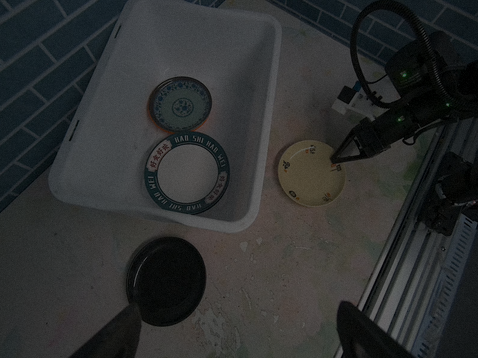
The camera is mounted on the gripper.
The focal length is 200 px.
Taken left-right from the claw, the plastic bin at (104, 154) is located 9 inches to the left.
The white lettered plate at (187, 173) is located 15 inches from the end effector's fingertips.
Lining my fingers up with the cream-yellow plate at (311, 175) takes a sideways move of 7 inches to the right.
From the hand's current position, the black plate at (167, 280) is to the left.
